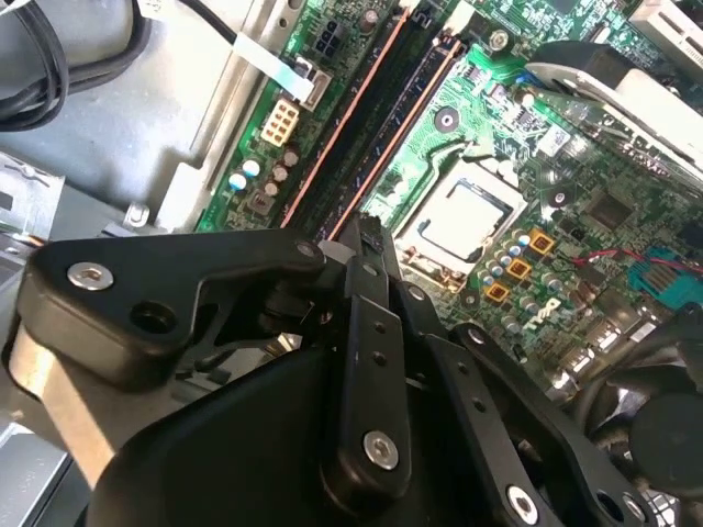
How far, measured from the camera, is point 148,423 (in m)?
0.064

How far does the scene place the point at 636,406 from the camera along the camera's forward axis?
201mm

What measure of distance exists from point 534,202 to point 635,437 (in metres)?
0.120

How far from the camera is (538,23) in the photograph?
0.613 ft

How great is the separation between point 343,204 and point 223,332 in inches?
4.53

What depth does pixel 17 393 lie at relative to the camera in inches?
2.84

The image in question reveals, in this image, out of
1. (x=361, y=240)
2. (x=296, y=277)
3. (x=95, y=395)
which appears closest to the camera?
(x=95, y=395)

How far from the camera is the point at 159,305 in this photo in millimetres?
72

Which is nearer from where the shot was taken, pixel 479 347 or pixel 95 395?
pixel 95 395

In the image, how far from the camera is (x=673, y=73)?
195 mm

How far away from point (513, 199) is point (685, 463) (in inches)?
5.28

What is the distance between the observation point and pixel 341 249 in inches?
5.21

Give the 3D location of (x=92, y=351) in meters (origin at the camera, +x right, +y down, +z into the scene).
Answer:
(-0.038, 0.013, 0.064)

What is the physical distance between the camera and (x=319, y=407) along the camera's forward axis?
0.075m

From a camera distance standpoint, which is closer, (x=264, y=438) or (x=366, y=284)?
(x=264, y=438)

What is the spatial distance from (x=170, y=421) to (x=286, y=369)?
0.023m

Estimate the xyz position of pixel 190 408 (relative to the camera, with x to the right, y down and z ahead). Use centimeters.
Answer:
(-2.4, 2.2, 6.4)

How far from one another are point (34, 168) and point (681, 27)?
26.8 centimetres

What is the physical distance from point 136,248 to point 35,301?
20 mm

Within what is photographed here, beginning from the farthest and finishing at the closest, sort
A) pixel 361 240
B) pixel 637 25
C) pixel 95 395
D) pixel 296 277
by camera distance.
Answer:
pixel 637 25, pixel 361 240, pixel 296 277, pixel 95 395

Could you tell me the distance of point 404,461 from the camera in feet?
0.208

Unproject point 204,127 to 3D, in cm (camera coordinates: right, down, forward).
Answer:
(-7.4, -6.8, 22.0)

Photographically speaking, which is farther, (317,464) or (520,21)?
(520,21)
